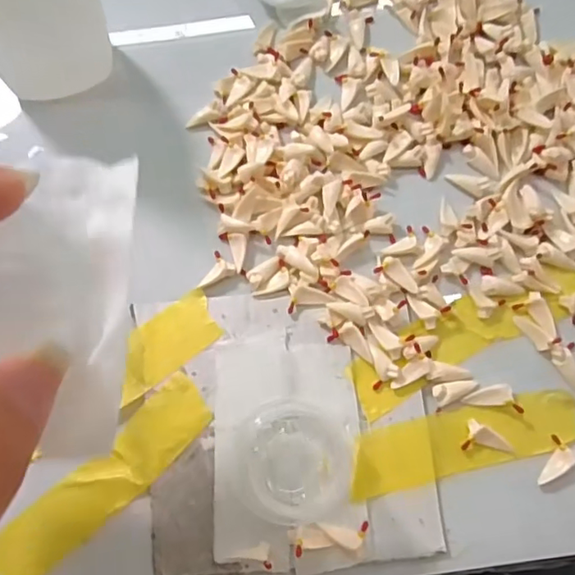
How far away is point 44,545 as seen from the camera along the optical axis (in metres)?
0.178

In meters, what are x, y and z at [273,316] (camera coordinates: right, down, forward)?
(-0.005, 0.010, 0.200)

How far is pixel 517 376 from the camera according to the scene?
0.200 m

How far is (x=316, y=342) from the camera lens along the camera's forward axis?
0.196 meters

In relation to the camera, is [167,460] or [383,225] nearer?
[167,460]

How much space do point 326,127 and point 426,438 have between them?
0.388ft

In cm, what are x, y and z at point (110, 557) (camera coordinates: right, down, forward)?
(-5.7, 8.7, 17.8)

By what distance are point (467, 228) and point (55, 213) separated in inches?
5.57

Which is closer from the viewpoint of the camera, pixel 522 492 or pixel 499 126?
pixel 522 492

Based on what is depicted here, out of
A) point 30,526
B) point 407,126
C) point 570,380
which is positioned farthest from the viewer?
point 407,126

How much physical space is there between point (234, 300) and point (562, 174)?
12.8 cm

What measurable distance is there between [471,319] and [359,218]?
5.3 cm

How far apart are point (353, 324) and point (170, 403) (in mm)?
67

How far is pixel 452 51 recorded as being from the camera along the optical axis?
0.233 metres

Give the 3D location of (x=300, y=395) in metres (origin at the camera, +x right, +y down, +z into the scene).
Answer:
(0.004, 0.036, 0.188)

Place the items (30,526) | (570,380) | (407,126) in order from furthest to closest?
(407,126), (570,380), (30,526)

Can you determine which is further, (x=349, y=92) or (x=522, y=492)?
(x=349, y=92)

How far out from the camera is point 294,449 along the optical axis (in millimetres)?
151

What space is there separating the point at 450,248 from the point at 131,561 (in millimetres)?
151

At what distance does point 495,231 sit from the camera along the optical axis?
0.210m

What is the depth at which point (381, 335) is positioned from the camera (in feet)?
0.645

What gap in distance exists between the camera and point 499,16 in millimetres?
235

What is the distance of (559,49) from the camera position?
23.1cm
